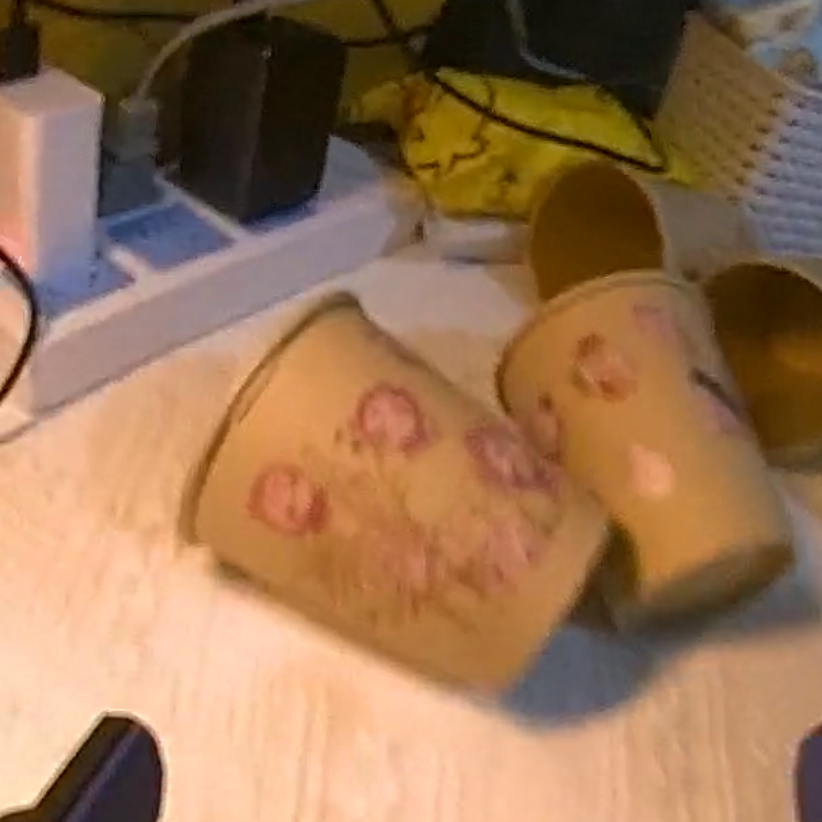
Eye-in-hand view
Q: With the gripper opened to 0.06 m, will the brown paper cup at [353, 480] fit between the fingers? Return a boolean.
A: false
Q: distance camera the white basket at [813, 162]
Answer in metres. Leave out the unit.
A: 0.334
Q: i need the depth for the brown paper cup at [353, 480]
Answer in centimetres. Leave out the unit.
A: 16.8
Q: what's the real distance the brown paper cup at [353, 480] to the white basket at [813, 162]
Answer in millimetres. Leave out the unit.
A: 287
